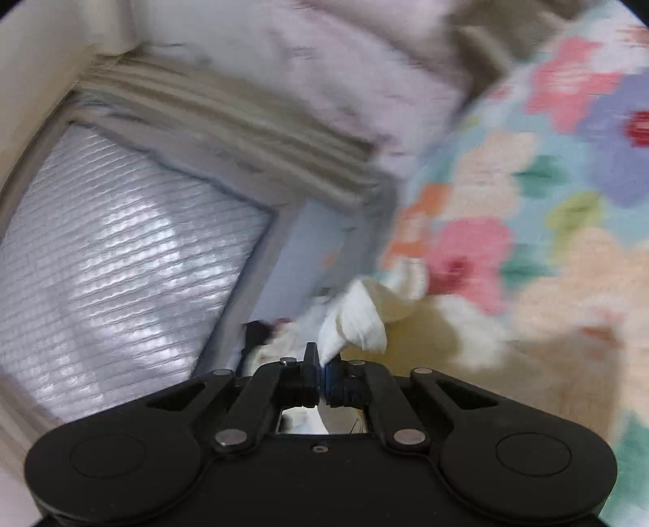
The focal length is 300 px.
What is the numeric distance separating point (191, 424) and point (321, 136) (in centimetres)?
134.8

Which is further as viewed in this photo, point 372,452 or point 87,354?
point 87,354

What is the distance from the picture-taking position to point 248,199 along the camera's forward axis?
1.352 meters

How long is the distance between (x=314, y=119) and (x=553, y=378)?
136.8 cm

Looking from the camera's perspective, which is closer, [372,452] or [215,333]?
[372,452]

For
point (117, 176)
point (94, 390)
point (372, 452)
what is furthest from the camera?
point (117, 176)

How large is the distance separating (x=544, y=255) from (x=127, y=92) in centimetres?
177.7

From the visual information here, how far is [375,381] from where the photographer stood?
0.086m

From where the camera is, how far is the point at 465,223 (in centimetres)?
33.0

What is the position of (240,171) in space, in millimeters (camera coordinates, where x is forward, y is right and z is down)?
(1359, -378, -531)

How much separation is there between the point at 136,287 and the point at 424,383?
137.9cm

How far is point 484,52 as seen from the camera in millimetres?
441

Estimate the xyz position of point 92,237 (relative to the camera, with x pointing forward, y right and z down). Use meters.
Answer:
(1.146, -1.086, -0.211)

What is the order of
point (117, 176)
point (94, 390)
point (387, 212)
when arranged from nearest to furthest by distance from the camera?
point (387, 212)
point (94, 390)
point (117, 176)

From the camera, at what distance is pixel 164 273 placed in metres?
1.218

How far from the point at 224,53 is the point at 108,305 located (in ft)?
4.315

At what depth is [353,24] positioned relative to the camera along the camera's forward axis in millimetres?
436

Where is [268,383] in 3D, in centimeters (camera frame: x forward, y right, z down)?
(8.7, -1.5, 3.1)

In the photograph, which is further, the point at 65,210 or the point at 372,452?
the point at 65,210

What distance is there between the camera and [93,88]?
1061 mm

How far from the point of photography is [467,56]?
0.425 m

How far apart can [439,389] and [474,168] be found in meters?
0.372

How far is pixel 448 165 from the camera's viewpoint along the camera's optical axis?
43.1 cm
